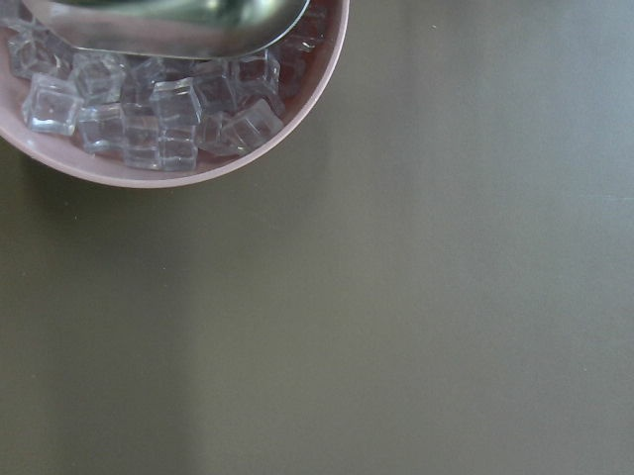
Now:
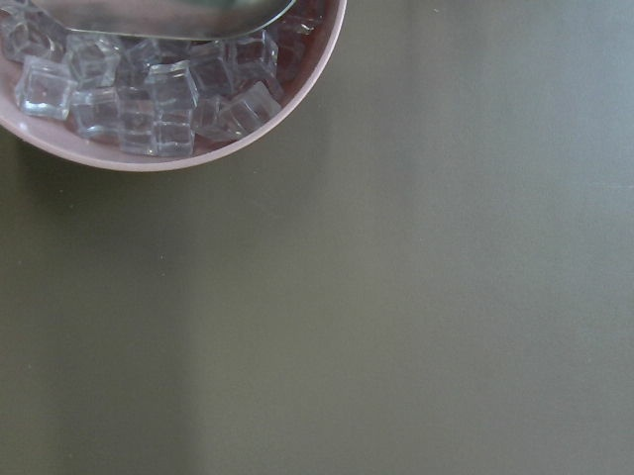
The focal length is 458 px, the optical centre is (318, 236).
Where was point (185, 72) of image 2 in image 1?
[189, 90]
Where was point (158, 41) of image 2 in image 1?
[163, 59]
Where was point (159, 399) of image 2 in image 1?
[161, 409]
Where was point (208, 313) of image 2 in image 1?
[210, 323]
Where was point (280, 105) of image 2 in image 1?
[282, 121]
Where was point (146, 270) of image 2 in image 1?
[148, 281]
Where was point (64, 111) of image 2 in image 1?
[71, 127]
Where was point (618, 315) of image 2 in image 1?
[614, 325]
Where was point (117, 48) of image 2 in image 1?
[123, 66]
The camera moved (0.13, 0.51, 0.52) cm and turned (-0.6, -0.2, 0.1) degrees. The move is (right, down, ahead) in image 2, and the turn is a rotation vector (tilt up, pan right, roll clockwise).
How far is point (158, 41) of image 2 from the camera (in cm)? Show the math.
Match in image 1: (163, 59)
Lens distortion: small
Without the rotation = (163, 59) rotated by (0.6, 0.2, -0.1) degrees = (164, 54)
Shift in y = 54 - 41 = 13 px
Pixels from centre = 54 - 236 = -182 px
Depth = (focal length × move down - pixels from centre × move ahead) / shift = (458 × 0.51 - (-182) × 0.52) / 13 = (233.58 - (-94.64)) / 13 = 328.22 / 13 = 25.2 cm
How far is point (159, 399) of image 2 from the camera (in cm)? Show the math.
Match in image 1: (161, 409)
Lens distortion: small
Without the rotation = (161, 409) rotated by (0.6, 0.2, -0.1) degrees = (164, 404)
Shift in x = 164 - 159 = 5 px, too small to triangulate
Estimated depth ≈ 30.8 cm
